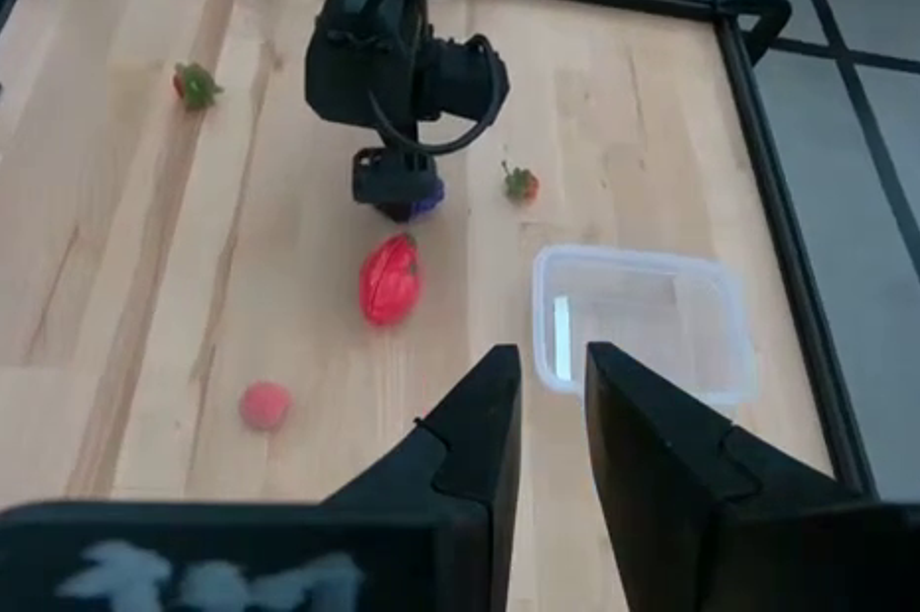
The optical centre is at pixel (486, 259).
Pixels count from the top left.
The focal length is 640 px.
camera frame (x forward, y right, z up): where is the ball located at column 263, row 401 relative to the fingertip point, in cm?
(33.6, -16.8, -8.0)
